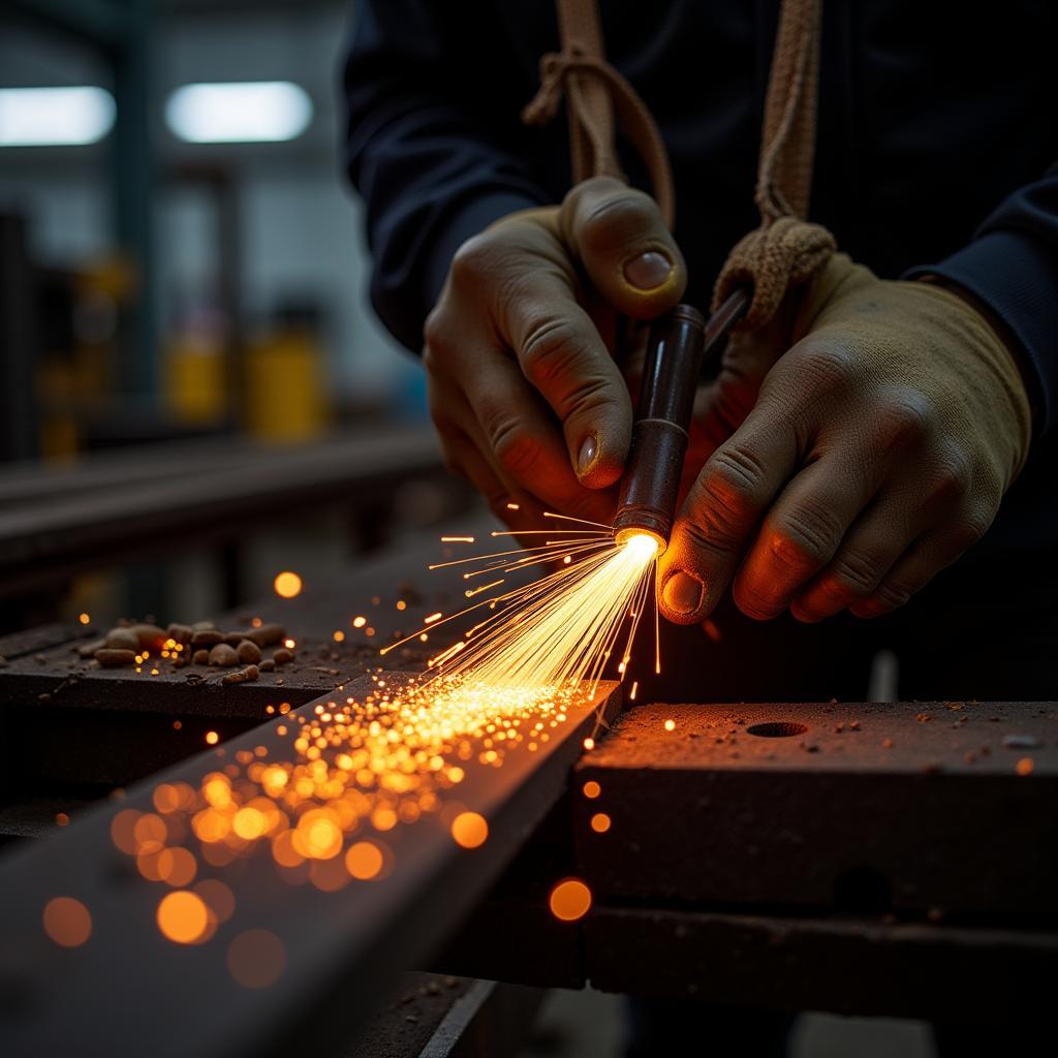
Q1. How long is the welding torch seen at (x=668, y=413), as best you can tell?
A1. about 9.1 cm

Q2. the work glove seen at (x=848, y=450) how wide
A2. about 10.3 cm

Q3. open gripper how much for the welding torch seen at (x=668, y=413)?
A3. about 1.8 cm

